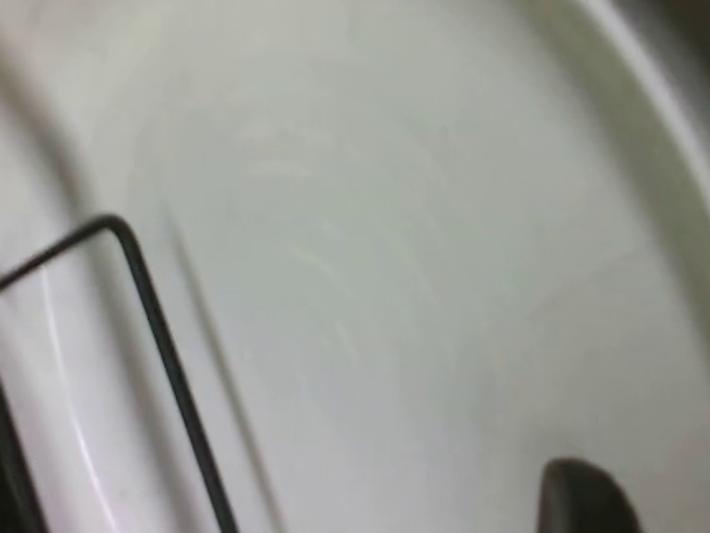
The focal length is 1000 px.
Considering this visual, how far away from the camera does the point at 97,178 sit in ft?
0.73

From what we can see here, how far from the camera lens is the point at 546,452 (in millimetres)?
157

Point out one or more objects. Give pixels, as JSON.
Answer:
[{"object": "plate", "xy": [337, 256]}]

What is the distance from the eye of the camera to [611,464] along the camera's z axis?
14.9 cm

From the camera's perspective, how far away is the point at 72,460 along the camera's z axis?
24.6cm

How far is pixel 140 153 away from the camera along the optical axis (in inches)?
8.37

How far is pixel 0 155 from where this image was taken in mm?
233
